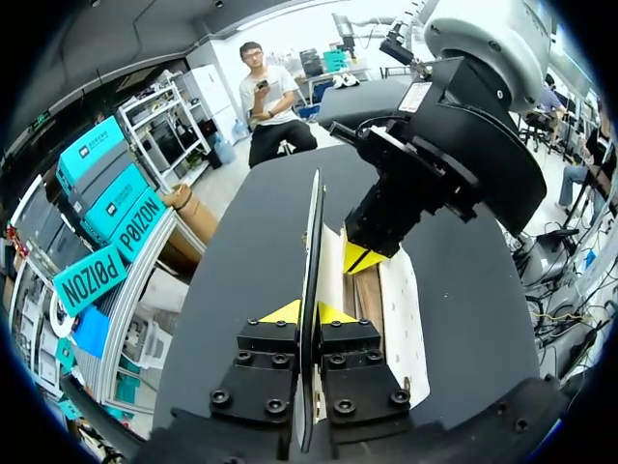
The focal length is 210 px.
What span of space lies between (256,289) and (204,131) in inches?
153.91

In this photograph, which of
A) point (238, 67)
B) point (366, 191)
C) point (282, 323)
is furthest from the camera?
point (238, 67)

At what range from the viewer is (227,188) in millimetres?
2623

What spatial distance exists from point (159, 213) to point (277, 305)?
0.860 metres

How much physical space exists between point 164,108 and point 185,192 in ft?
9.253

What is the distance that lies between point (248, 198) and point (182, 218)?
572 millimetres

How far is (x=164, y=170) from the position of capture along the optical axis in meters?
2.434

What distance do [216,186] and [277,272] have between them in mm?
2865

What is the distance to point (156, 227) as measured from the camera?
758 mm

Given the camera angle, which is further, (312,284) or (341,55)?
(341,55)

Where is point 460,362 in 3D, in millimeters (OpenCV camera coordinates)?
(206, 181, 175)

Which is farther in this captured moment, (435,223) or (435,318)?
(435,223)

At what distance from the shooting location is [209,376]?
26.1 cm

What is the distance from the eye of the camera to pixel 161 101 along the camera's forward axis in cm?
224.6

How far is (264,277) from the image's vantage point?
380 millimetres

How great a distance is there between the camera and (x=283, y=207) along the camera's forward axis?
0.516 meters

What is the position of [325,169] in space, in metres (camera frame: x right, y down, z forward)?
(0.050, -0.176, 0.581)

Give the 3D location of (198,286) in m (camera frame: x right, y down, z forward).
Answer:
(-0.257, 0.132, 0.416)

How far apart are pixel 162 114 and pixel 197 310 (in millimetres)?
3644

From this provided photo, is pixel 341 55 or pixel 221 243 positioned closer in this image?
pixel 221 243

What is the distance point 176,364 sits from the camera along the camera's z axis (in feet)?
0.933

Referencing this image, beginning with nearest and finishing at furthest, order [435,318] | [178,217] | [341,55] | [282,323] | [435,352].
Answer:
[282,323], [435,352], [435,318], [178,217], [341,55]

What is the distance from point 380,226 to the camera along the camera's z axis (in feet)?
0.486
